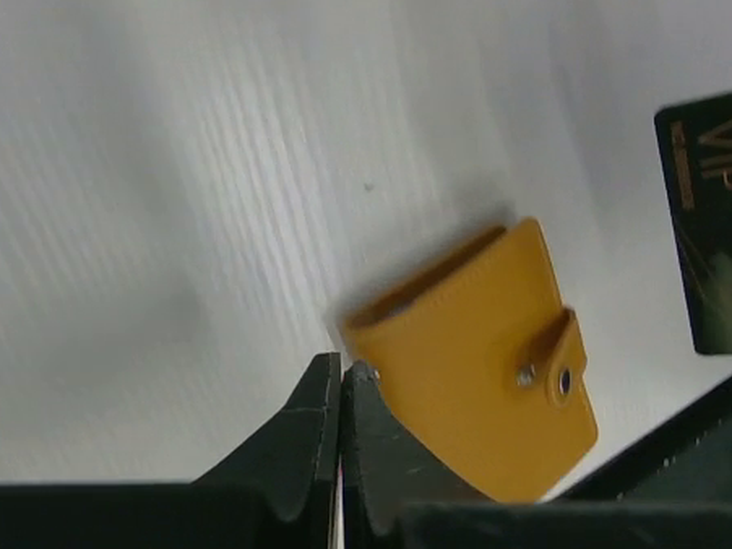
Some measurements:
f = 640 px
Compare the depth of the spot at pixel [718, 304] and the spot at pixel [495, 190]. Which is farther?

The spot at pixel [495, 190]

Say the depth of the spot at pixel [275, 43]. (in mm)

About 173 mm

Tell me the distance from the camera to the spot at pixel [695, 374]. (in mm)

About 310 mm

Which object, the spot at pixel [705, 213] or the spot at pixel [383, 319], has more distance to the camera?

The spot at pixel [383, 319]

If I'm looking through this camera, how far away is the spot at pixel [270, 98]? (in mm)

About 176 mm

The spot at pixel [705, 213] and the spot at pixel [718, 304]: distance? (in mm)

About 31 mm

